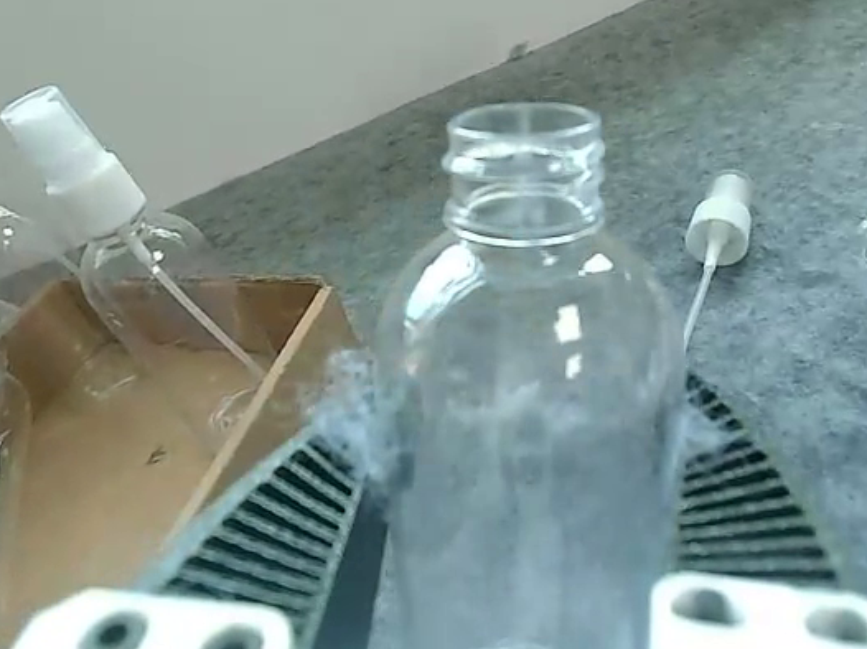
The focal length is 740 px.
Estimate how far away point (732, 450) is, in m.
0.102
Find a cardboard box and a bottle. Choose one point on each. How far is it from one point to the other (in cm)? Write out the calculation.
Cardboard box: pixel (119, 468), depth ~ 29.0 cm
Bottle: pixel (496, 427), depth ~ 10.8 cm
Gap in the image plane ~ 14.4 cm
Depth gap = 29.0 - 10.8 = 18.2 cm
Straight-line distance = sqrt(gap in the image plane**2 + depth gap**2) = sqrt(14.4**2 + 18.2**2) = 23.2 cm
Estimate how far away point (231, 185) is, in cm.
45.3
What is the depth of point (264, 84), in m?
0.436
